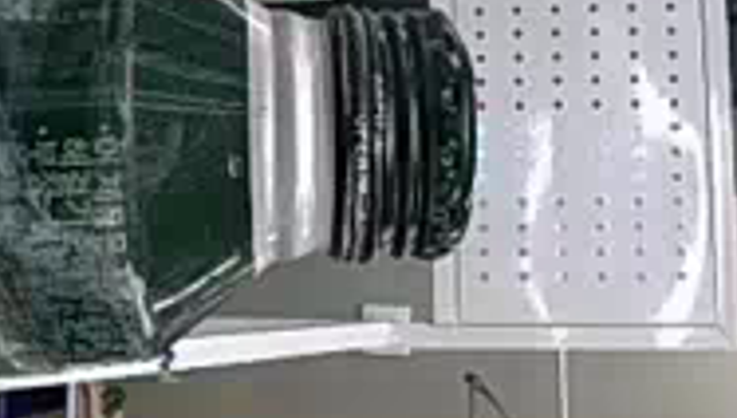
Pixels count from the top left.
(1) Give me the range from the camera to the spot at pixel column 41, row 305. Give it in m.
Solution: 0.091
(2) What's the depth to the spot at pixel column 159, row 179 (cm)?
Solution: 9.0
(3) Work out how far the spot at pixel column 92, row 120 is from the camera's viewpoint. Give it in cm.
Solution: 8.5
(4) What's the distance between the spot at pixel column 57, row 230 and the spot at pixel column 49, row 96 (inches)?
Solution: 0.5
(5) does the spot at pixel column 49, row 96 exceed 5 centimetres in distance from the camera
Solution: yes
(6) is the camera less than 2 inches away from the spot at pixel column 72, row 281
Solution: no
